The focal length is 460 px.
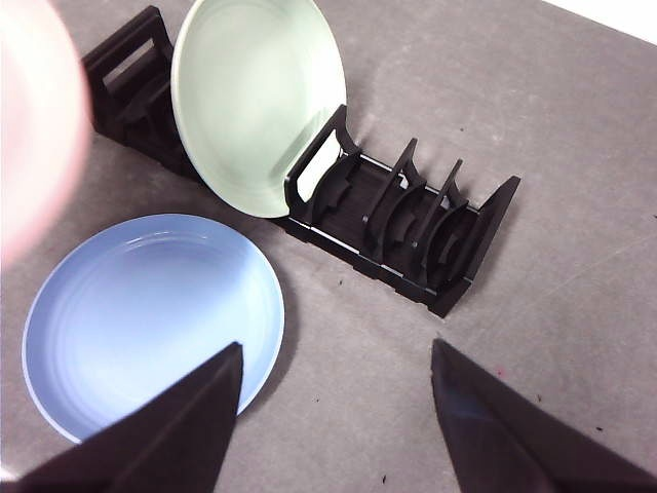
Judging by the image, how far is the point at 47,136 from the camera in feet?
0.869

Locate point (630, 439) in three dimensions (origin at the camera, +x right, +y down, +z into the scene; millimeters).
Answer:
(242, 160, 381)

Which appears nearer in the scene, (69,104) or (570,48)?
(69,104)

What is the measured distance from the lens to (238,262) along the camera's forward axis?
41.5 centimetres

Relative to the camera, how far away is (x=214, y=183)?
365 mm

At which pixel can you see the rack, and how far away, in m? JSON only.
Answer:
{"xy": [410, 220], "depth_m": 0.450}

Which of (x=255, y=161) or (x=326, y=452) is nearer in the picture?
(x=326, y=452)

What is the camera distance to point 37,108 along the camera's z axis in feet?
0.878

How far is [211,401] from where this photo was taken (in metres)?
0.098

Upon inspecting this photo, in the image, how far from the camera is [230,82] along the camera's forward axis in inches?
15.23

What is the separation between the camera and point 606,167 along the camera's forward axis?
522 mm

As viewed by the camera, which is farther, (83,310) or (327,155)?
(327,155)

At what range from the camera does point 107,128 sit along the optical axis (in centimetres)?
47.0

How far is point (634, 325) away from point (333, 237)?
0.292 meters

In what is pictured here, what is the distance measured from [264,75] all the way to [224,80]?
49mm

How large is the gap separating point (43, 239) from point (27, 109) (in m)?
0.198

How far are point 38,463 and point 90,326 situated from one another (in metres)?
0.106

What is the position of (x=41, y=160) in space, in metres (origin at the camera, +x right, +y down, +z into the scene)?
(-0.166, -0.048, 0.262)

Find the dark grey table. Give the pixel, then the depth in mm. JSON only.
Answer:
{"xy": [554, 113], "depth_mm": 556}
